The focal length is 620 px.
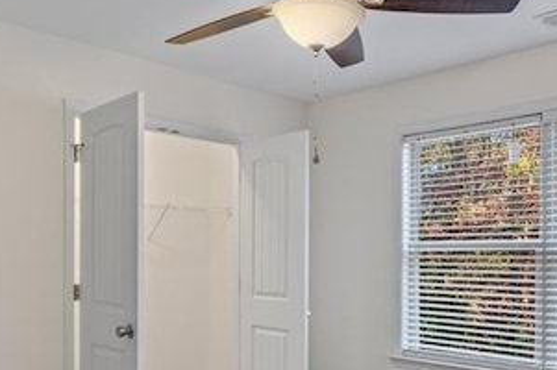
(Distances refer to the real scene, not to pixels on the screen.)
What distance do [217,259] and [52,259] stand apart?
7.77ft

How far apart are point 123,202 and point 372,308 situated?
2002mm

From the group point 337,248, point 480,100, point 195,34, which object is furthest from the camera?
point 337,248

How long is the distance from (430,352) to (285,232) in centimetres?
119

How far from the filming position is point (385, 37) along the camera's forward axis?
11.1 feet

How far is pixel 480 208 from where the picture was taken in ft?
12.3

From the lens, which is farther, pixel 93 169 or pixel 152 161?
pixel 152 161

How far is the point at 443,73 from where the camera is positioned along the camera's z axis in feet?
13.1

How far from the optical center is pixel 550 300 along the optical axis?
134 inches

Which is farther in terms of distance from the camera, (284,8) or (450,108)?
(450,108)

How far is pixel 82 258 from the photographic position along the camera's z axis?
131 inches

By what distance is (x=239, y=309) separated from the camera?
4131 mm

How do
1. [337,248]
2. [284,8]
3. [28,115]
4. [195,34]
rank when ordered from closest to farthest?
[284,8], [195,34], [28,115], [337,248]

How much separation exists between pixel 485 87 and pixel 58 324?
9.09 ft

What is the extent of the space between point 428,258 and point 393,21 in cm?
158

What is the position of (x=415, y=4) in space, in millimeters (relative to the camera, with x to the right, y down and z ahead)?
(458, -597, 2168)

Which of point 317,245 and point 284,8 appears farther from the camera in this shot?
point 317,245

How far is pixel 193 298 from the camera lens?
5333 mm

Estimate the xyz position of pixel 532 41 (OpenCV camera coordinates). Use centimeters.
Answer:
(136, -76, 347)

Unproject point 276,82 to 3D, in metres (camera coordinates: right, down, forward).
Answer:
(-0.01, -0.67, 4.26)

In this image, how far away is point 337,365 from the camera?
4386 millimetres

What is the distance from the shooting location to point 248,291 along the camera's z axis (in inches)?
161

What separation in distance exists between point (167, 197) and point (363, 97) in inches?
73.0
